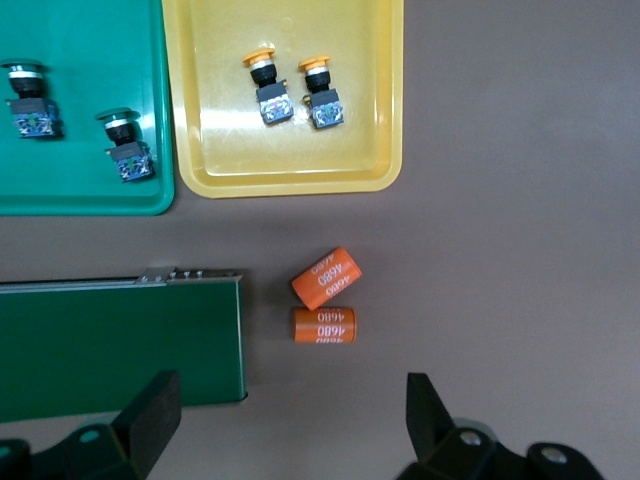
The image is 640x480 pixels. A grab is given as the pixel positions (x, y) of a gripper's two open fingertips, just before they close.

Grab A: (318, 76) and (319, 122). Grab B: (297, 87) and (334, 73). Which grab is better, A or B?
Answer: B

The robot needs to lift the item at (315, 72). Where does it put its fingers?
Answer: [[296, 102], [339, 89]]

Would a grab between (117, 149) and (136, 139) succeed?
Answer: No

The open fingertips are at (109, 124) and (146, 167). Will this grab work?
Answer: No

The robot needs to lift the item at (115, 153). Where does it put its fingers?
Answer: [[103, 154], [153, 137]]

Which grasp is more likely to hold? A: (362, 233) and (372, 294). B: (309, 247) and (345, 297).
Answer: B

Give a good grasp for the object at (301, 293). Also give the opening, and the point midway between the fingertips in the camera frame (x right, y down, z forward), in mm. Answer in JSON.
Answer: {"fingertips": [[305, 250], [347, 295]], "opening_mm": 85, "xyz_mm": [6, 42, 509]}

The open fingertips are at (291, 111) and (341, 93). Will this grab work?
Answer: No

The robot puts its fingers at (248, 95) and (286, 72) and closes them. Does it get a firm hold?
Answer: Yes

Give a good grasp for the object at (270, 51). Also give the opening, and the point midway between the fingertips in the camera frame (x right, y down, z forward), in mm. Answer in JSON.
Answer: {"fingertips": [[246, 95], [293, 79]], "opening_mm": 59, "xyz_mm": [-62, -182, 456]}

